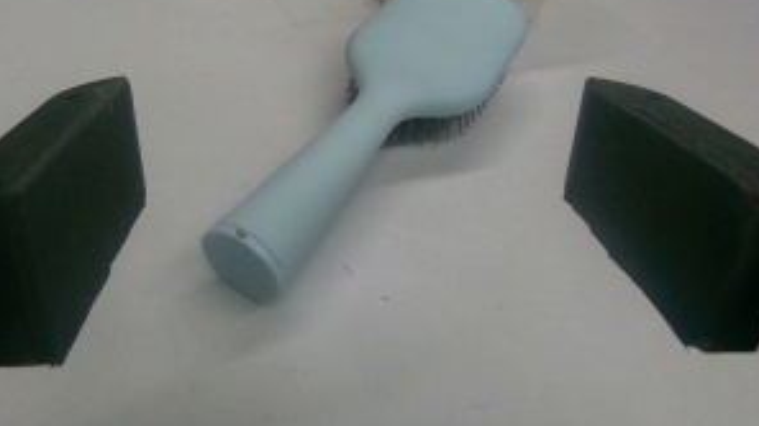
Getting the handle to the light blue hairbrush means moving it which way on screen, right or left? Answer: right
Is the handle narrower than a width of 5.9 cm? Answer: Yes
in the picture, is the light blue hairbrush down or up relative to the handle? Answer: up
